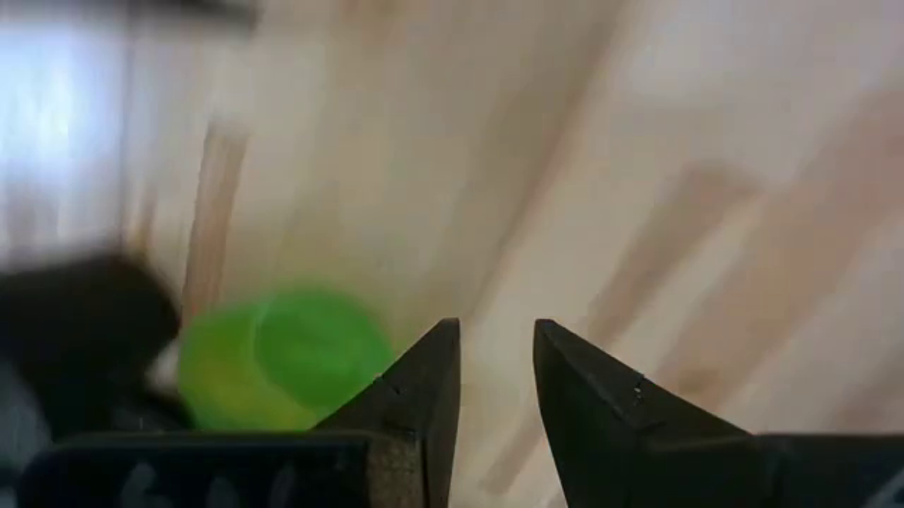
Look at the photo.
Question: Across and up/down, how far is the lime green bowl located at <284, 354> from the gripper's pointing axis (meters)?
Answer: To center the lime green bowl located at <284, 354> on the tool axis, the gripper moves 0.120 m to the left and 0.102 m down.

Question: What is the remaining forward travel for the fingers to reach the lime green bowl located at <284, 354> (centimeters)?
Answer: Roughly 15.5 cm.

